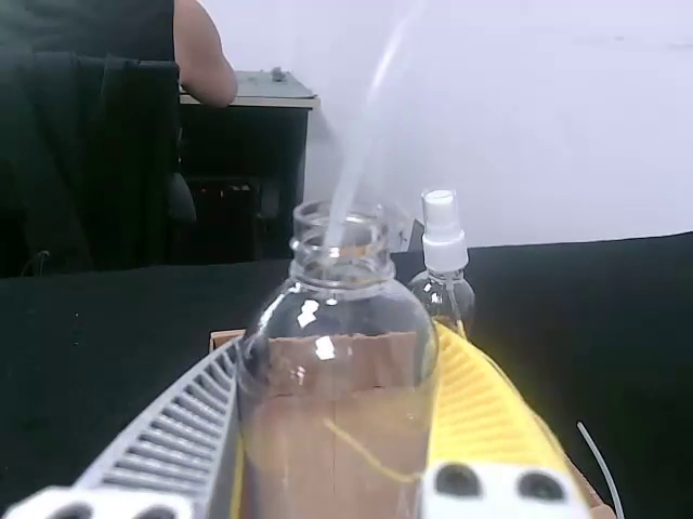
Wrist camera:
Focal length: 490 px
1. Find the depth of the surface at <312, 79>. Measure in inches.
It's about 64.1in away.
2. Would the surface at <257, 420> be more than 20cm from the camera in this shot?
no
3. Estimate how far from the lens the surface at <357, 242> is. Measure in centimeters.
Approximately 9.6cm.
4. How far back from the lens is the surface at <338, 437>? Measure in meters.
The surface at <338, 437> sits about 0.094m away.
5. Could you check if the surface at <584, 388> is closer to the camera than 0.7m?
yes
